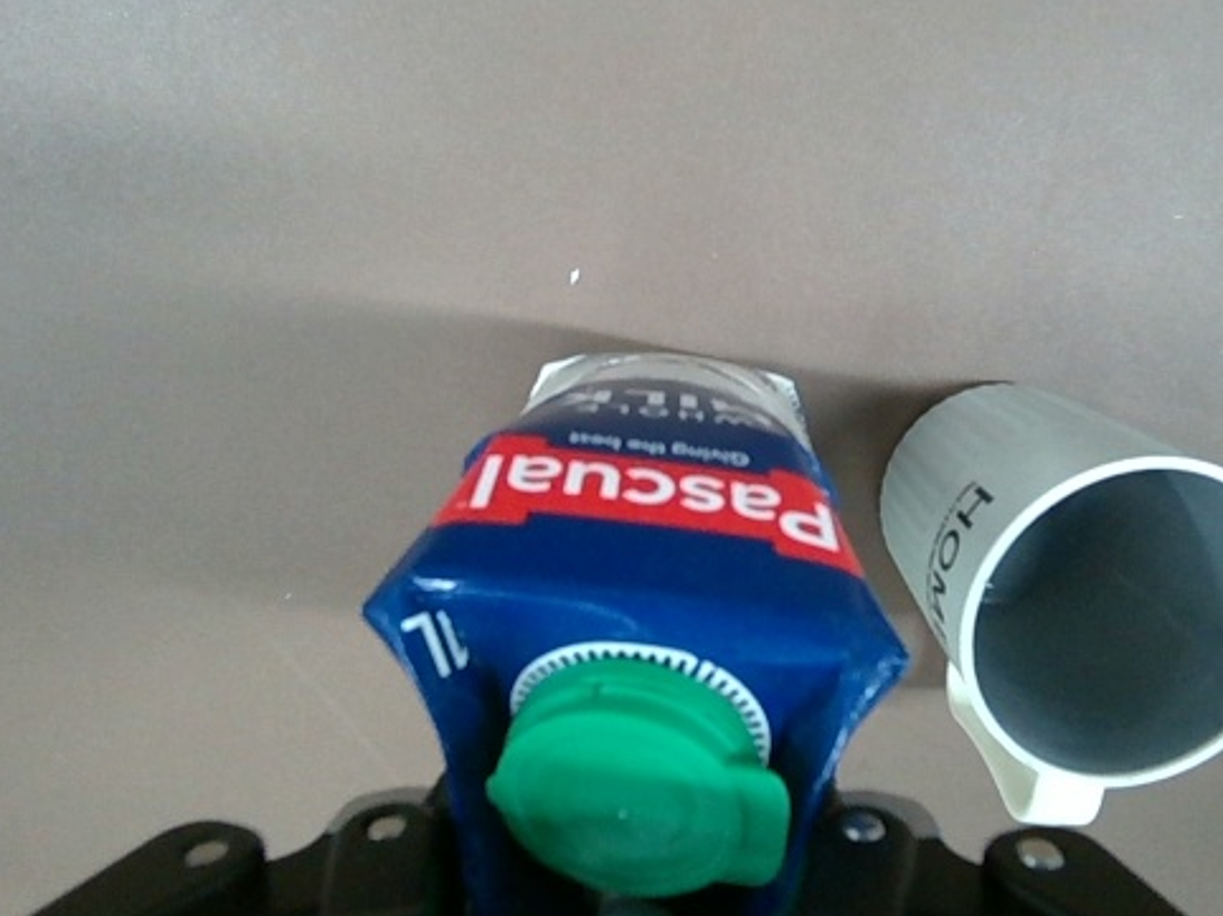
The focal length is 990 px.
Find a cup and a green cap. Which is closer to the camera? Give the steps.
Cup: at (1110, 587), depth ~ 28.7 cm
Green cap: at (635, 785), depth ~ 10.8 cm
Comparison: 10.8 < 28.7
Closer to the camera: green cap
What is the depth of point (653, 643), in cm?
11.0
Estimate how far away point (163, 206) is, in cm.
27.8
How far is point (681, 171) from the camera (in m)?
0.28
